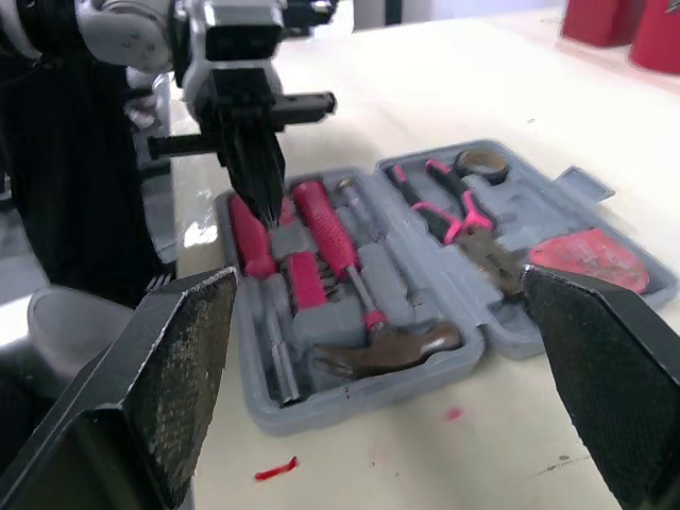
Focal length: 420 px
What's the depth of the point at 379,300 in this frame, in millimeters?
about 235 millimeters

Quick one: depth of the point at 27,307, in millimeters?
about 318 millimeters

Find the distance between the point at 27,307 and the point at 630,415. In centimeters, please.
about 38.3 centimeters

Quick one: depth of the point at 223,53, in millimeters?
about 232 millimeters

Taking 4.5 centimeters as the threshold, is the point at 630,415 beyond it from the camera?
yes

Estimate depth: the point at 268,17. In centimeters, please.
about 21.5 centimeters

